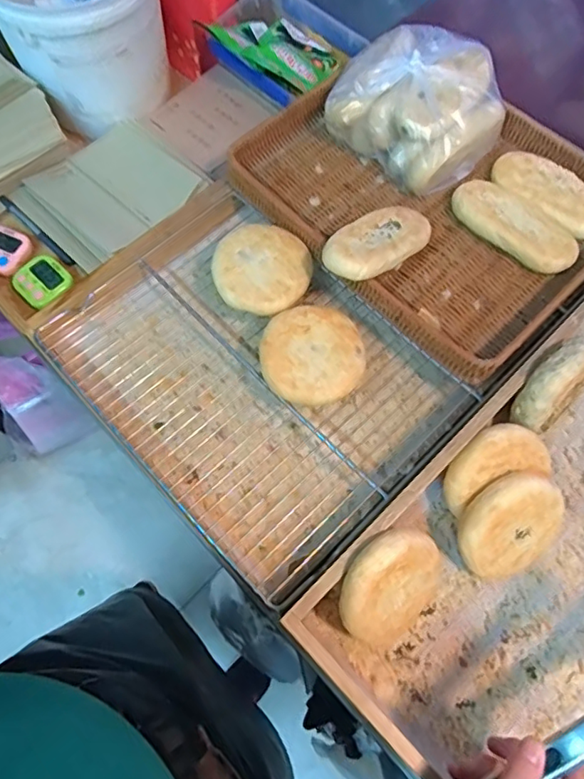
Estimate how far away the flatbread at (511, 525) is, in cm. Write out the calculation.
Endpoints: (456, 525), (562, 525)
Actual size: about 10.1 cm
Size in pixels = 562 - 456 = 106 px
Focal length: about 550 px
Distance from the camera = focal length * actual size / size in pixels = 550 * 10.1 / 106 = 52.4 cm
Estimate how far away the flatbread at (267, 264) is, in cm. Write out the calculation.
Endpoints: (210, 269), (313, 269)
Actual size: about 11.5 cm
Size in pixels = 313 - 210 = 103 px
Distance from the camera = focal length * actual size / size in pixels = 550 * 11.5 / 103 = 61.4 cm
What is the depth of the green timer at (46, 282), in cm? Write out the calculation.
Endpoints: (22, 297), (62, 264)
Actual size: about 6.4 cm
Size in pixels = sqrt((62 - 22)^2 + (297 - 264)^2) = 52 px
Distance from the camera = focal length * actual size / size in pixels = 550 * 6.4 / 52 = 67.7 cm
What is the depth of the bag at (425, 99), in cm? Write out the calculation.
Endpoints: (356, 55), (488, 152)
Actual size: about 19.6 cm
Size in pixels = sqrt((488 - 356)^2 + (152 - 55)^2) = 164 px
Distance from the camera = focal length * actual size / size in pixels = 550 * 19.6 / 164 = 65.7 cm
